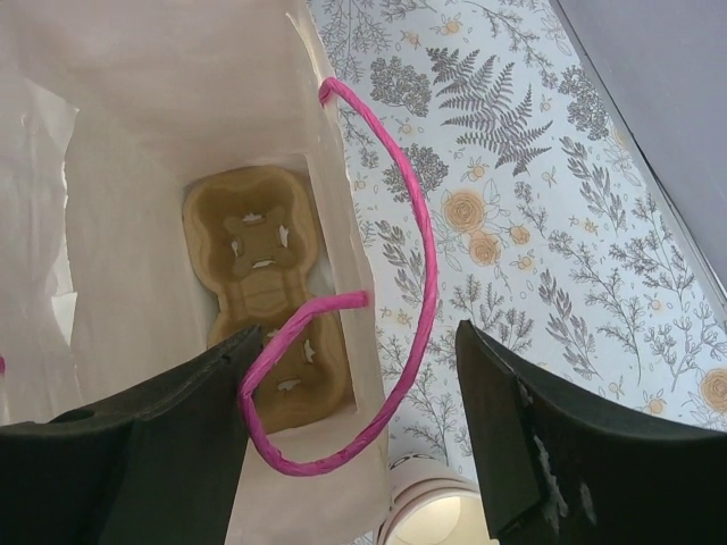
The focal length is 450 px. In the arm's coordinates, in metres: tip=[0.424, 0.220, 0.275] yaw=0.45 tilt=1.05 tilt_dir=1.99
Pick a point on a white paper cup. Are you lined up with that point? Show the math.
White paper cup: pixel (450, 513)
Going straight down, the gripper lands at: (348, 347)
Gap right in the picture ~ 0.080 m
Gap up in the picture ~ -0.128 m
Picture right, in the arm's axes = (cos(yaw), sin(yaw)) = (cos(0.45), sin(0.45)) = (0.900, 0.435)
Picture up, in the arm's axes = (-sin(yaw), cos(yaw)) = (-0.435, 0.900)
Move = gap right * picture right + gap up * picture up = 0.080 * (0.900, 0.435) + (-0.128) * (-0.435, 0.900) = (0.128, -0.080) m
Goal = tip + move = (0.424, 0.220) + (0.128, -0.080) = (0.552, 0.140) m
Length of the move = sqrt(0.128**2 + (-0.080)**2) = 0.151 m
Lined up (within 0.02 m)? 0.151 >= 0.02, so no
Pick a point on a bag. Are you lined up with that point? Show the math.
Bag: pixel (187, 90)
Going straight down, the gripper lands at: (348, 347)
Gap right in the picture ~ -0.093 m
Gap up in the picture ~ 0.137 m
Picture right, in the arm's axes = (cos(yaw), sin(yaw)) = (cos(0.45), sin(0.45)) = (0.900, 0.435)
Picture up, in the arm's axes = (-sin(yaw), cos(yaw)) = (-0.435, 0.900)
Move = gap right * picture right + gap up * picture up = -0.093 * (0.900, 0.435) + 0.137 * (-0.435, 0.900) = (-0.143, 0.083) m
Goal = tip + move = (0.424, 0.220) + (-0.143, 0.083) = (0.281, 0.303) m
Length of the move = sqrt((-0.143)**2 + 0.083**2) = 0.165 m
Lined up (within 0.02 m)? 0.165 >= 0.02, so no
